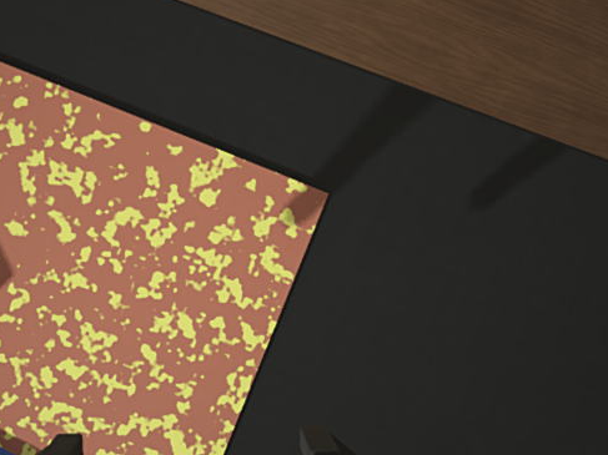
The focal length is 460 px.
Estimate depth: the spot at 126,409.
7 inches

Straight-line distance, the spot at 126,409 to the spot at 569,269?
8 inches

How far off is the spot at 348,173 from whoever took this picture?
8 inches

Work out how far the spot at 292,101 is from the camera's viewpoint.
8 inches

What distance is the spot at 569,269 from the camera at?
9 inches

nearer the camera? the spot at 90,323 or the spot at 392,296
the spot at 90,323

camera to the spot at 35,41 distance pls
7 inches

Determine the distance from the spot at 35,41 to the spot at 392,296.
7 inches

